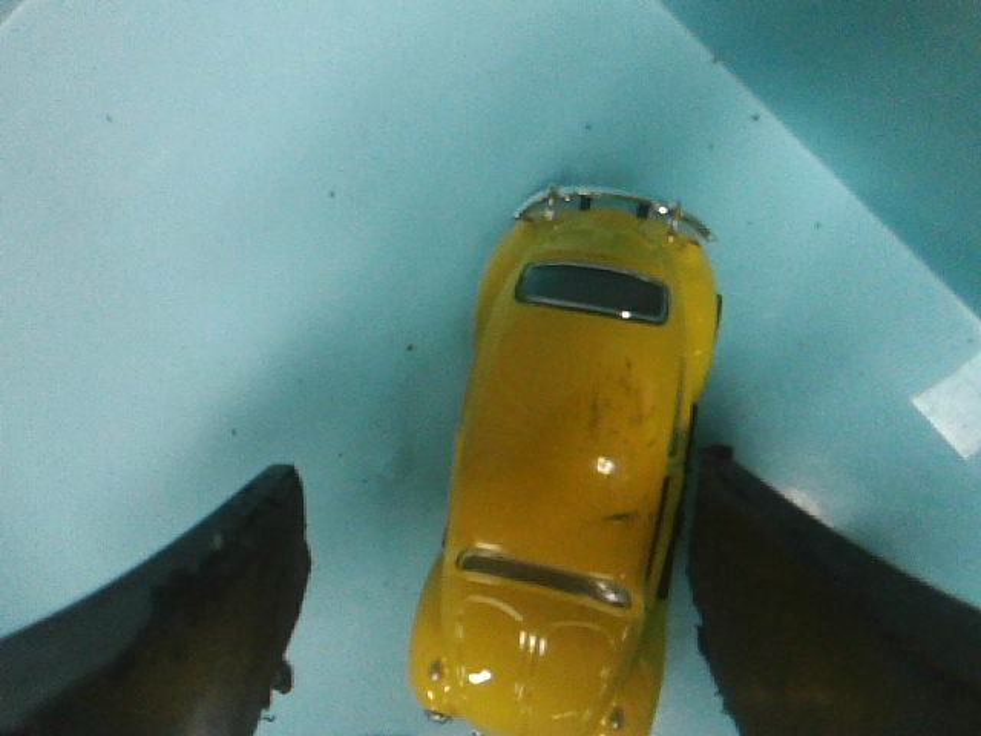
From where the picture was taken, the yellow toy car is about 0.119 m away.
